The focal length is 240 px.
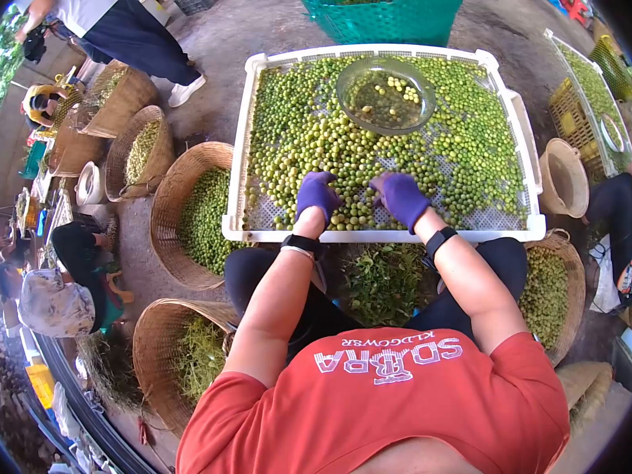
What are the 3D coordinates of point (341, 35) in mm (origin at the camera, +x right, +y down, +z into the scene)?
(106, -742, 662)

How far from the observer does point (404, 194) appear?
1.380 feet

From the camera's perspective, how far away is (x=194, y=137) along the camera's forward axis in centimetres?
106.8

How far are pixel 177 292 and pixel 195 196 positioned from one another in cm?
45.7

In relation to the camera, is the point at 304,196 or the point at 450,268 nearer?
the point at 450,268

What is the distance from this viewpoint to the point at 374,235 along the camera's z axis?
19.82 inches

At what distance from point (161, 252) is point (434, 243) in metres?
0.944

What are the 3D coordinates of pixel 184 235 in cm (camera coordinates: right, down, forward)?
(-56.7, -0.5, 93.6)

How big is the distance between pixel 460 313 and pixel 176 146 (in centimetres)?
137.9

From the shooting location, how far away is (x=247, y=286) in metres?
0.406

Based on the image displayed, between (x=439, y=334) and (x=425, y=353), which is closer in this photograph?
(x=425, y=353)

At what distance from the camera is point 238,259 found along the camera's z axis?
1.414ft

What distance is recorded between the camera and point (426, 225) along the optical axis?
0.395 meters

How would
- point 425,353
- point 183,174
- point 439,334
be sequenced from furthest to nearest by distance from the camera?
point 183,174 > point 439,334 > point 425,353

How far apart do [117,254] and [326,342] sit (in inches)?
57.97

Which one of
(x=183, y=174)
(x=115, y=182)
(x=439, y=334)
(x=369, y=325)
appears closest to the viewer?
(x=439, y=334)

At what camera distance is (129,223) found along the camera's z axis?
112.5 centimetres

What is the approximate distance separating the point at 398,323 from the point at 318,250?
0.398m

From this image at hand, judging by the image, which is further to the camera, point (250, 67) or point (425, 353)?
point (250, 67)

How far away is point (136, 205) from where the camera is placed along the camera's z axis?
3.589ft

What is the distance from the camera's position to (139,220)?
1.098m

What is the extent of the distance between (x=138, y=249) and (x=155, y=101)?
0.913 metres

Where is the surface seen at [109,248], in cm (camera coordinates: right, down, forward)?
(-127.6, 8.2, 109.6)
